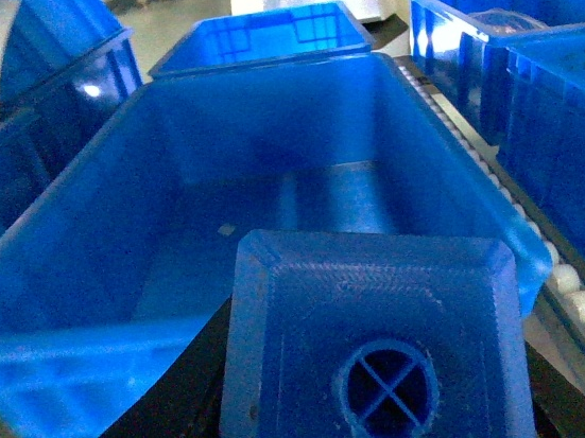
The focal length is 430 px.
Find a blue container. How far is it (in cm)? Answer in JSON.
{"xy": [364, 334], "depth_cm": 6.1}
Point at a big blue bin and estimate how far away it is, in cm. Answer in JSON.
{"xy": [577, 149], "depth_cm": 42.4}
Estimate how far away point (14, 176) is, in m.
0.509
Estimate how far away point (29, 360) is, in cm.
20.4
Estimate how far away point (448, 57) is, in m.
0.756
